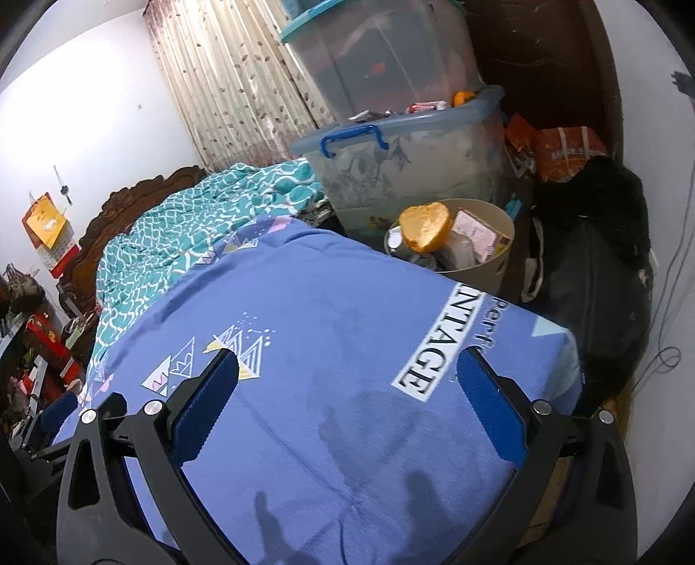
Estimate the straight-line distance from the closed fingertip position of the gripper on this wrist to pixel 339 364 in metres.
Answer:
0.15

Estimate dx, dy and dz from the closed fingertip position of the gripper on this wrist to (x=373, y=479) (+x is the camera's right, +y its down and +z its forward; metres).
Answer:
(0.019, 0.115, 0.032)

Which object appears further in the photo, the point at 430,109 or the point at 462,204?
the point at 462,204

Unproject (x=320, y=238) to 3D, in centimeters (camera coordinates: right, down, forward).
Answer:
(-4.9, -7.5, 48.7)

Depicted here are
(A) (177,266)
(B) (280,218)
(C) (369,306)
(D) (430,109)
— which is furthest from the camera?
(A) (177,266)

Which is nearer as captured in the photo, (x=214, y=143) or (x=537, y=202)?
(x=537, y=202)

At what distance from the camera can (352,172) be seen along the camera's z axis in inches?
22.47

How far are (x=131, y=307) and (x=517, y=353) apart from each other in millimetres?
1181

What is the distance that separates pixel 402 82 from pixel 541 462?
580 millimetres

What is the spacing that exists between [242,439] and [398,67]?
0.64m

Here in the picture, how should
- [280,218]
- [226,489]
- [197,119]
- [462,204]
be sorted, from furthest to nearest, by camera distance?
[197,119] → [280,218] → [462,204] → [226,489]

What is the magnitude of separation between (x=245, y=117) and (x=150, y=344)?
160.3 centimetres

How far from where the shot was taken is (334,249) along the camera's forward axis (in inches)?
17.85

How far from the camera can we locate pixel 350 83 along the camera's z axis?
473 mm

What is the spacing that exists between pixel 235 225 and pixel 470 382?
0.90m

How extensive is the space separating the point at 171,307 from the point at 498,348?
25.17 inches

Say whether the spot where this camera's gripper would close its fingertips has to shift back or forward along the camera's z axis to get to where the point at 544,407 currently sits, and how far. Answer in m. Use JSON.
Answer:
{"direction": "back", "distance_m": 0.068}

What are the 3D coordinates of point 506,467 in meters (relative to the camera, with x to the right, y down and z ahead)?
(0.115, 0.136, 0.132)

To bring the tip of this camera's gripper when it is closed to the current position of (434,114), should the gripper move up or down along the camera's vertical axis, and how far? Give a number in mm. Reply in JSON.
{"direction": "up", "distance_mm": 305}

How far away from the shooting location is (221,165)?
80.63 inches

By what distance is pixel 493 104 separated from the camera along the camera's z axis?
427 millimetres

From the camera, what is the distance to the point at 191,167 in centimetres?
207.2

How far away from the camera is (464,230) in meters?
0.41

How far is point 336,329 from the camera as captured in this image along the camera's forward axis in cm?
30.6

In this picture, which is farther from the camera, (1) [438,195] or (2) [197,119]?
(2) [197,119]

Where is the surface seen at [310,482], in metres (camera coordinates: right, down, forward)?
(-0.030, 0.167, 0.172)

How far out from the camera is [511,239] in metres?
0.33
